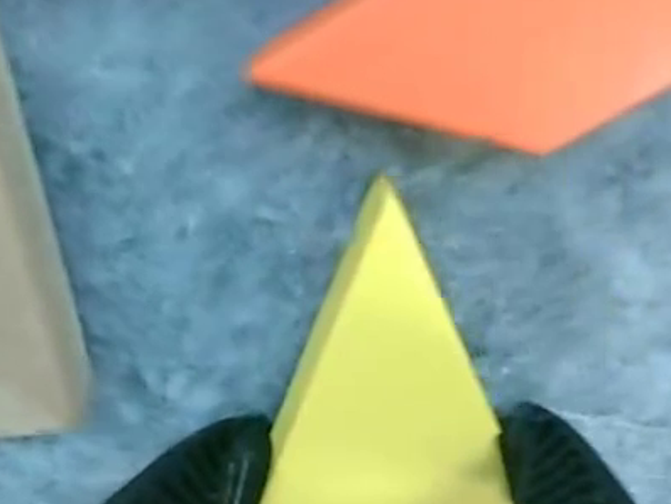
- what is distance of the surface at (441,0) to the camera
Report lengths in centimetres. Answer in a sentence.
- The range from the camera to the surface at (441,0) is 7.4 centimetres.
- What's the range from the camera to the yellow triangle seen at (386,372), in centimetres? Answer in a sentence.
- From the lens, the yellow triangle seen at (386,372) is about 10.1 centimetres away.
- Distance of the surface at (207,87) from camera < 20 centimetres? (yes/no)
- Yes.
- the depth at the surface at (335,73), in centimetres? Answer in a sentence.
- From where the picture was taken, the surface at (335,73) is about 7.7 centimetres away.
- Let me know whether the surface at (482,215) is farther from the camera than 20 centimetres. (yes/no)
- No.
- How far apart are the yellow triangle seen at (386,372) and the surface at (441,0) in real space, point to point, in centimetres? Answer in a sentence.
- The vector from the yellow triangle seen at (386,372) to the surface at (441,0) has a length of 4.9 centimetres.
